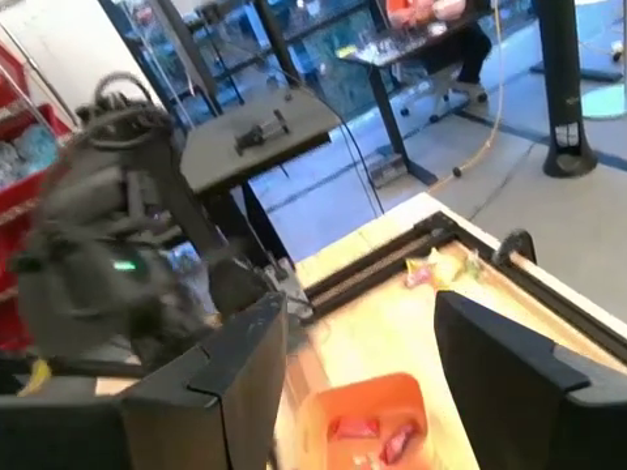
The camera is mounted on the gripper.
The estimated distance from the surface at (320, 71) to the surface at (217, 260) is 3292 millimetres.
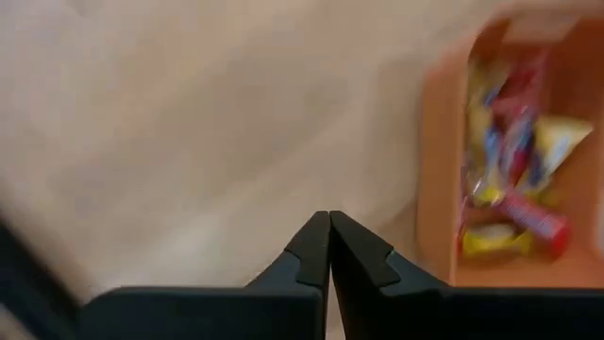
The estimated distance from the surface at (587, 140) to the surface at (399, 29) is 136 millimetres.
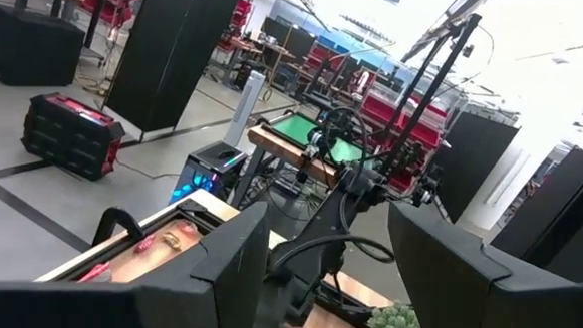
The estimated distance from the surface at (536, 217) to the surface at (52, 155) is 3767 millimetres.
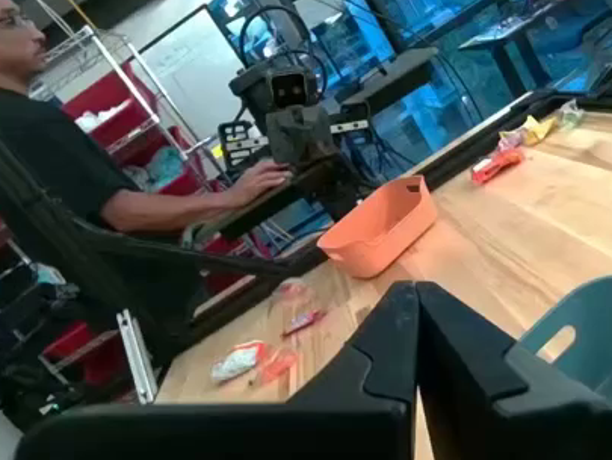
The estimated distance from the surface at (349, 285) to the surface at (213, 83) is 2535 millimetres.
